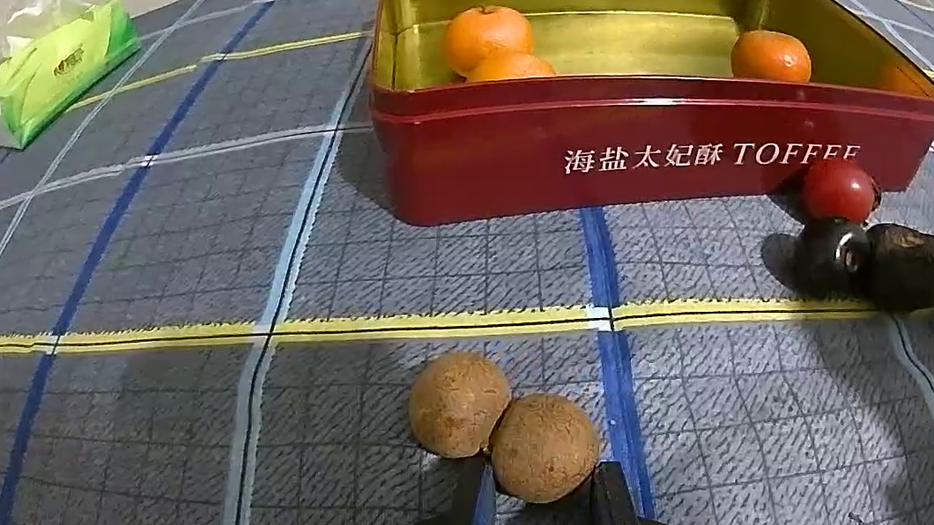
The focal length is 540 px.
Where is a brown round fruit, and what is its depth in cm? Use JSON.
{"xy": [544, 440], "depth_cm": 11.7}
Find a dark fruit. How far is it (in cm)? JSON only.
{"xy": [833, 250], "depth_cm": 15.4}
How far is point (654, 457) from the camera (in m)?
0.135
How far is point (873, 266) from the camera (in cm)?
15.6
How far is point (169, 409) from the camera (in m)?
0.138
